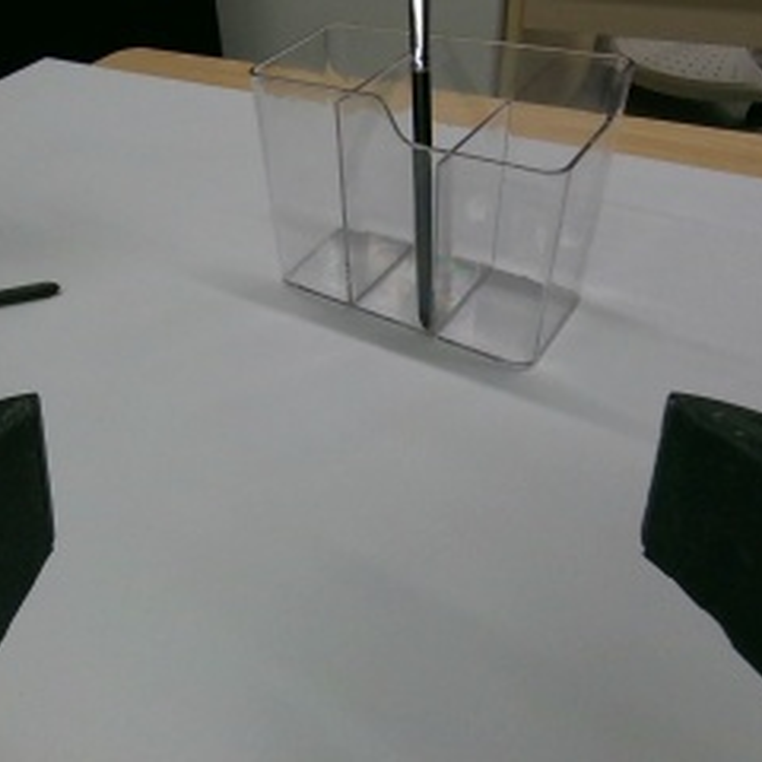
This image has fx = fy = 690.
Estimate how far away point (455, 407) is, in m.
0.27
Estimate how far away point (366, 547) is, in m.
0.23
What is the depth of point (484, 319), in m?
0.27
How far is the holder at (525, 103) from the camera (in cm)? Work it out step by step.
Physical size ≈ 13.3 cm
Opposite edges: (261, 137), (595, 217)
Size in pixels = √((595 − 261)² + (217 − 137)²) = 343 px
Distance from the camera = focal length × physical size ÷ size in pixels = 690 × 13.3 ÷ 343 = 26.8 cm
